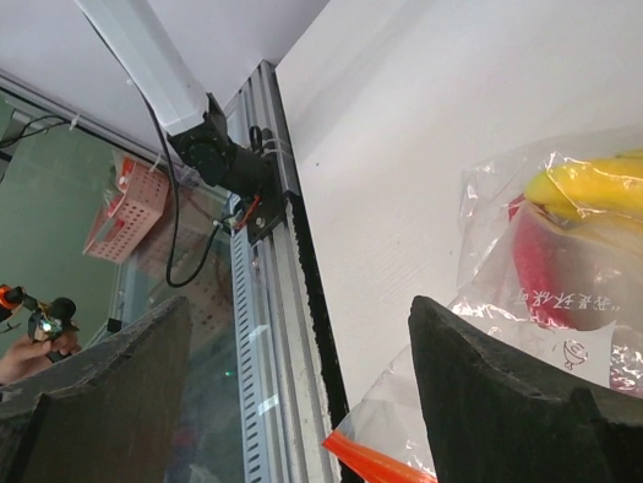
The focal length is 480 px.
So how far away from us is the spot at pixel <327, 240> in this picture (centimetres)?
Maybe 52.8 centimetres.
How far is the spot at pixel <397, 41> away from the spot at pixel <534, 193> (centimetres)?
Close to 35.6 centimetres.
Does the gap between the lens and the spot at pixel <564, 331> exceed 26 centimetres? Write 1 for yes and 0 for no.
0
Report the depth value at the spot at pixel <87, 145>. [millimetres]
I'd say 932 millimetres.
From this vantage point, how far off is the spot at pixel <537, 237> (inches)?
The depth is 9.7 inches.
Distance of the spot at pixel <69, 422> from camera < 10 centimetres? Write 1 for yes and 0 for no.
1
